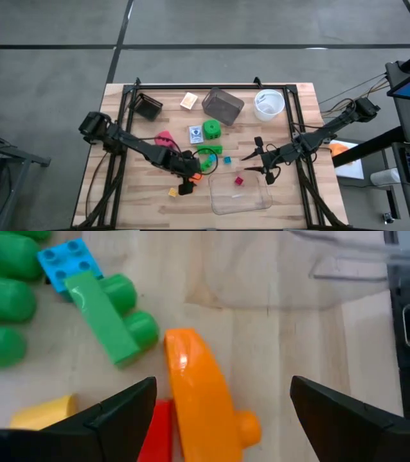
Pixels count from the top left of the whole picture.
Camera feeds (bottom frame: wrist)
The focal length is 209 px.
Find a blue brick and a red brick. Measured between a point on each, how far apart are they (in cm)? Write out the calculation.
Blue brick: pixel (66, 260), depth ~ 13.9 cm
Red brick: pixel (156, 431), depth ~ 12.7 cm
Offset across the image ~ 12.8 cm
Depth offset = 13.9 - 12.7 = 1.2 cm
Distance = sqrt(offset across the image**2 + depth offset**2) = sqrt(12.8**2 + 1.2**2) = 12.9 cm
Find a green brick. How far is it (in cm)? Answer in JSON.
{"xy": [115, 318], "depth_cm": 13.0}
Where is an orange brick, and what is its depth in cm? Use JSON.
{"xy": [202, 399], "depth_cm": 13.2}
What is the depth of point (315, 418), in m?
0.087
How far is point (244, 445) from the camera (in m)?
0.143
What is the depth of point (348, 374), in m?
0.199
